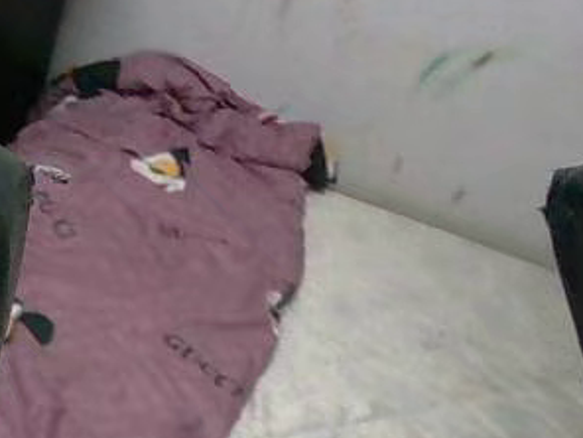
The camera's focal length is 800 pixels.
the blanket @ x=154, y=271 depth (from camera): 92 cm
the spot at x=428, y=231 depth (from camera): 136 cm
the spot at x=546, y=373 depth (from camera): 105 cm
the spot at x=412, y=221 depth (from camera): 138 cm
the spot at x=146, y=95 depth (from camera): 132 cm
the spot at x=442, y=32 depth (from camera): 132 cm
